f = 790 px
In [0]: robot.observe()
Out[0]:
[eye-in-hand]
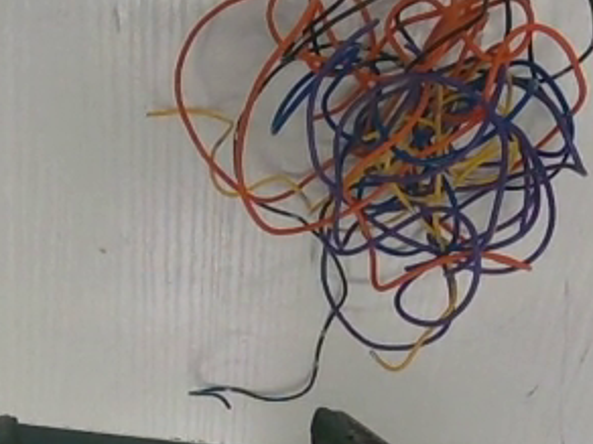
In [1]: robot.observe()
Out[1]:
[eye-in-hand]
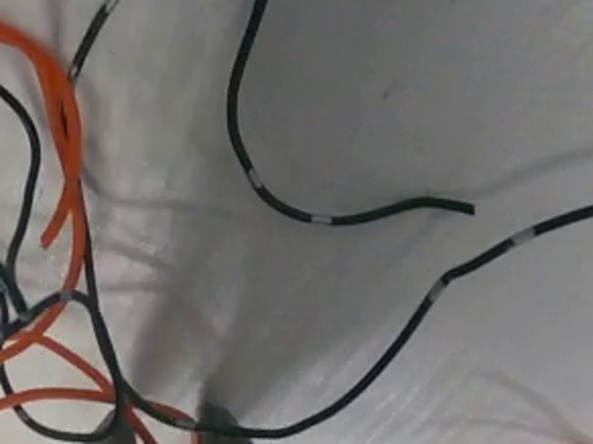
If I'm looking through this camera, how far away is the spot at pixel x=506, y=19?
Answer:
102 millimeters or so.
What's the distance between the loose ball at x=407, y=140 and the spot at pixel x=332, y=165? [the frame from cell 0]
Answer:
Roughly 44 millimeters.
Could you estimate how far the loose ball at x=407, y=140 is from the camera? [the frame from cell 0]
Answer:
Its depth is about 253 millimeters.
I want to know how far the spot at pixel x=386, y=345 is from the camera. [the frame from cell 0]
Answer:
About 313 millimeters.
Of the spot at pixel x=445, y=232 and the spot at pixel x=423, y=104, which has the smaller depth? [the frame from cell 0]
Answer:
The spot at pixel x=423, y=104.
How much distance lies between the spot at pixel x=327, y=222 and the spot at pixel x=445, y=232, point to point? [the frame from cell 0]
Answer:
About 49 millimeters.
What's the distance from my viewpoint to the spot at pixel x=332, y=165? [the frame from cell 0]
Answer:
About 292 millimeters.
